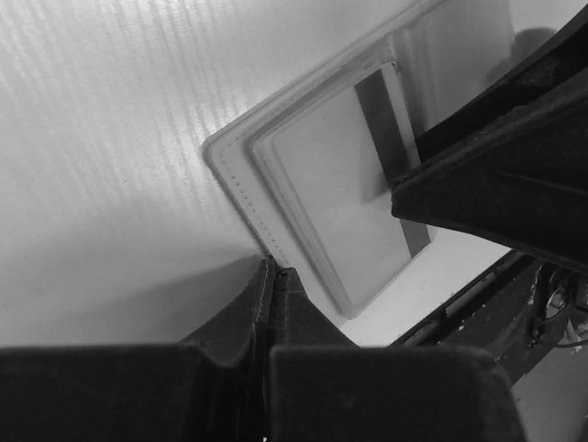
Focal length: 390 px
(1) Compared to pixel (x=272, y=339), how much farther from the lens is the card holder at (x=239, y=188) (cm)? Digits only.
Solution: 4.8
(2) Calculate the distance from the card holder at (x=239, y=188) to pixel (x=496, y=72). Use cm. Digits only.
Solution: 13.5
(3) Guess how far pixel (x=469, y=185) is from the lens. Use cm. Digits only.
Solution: 12.2
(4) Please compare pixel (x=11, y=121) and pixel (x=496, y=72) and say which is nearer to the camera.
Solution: pixel (x=11, y=121)
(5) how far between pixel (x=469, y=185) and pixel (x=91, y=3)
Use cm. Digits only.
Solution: 11.7
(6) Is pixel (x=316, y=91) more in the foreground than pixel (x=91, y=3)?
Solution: No.
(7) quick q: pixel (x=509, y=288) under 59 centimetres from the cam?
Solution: Yes.
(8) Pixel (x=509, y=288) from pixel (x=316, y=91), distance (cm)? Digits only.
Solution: 23.0
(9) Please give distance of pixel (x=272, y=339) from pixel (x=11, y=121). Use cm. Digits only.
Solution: 8.3
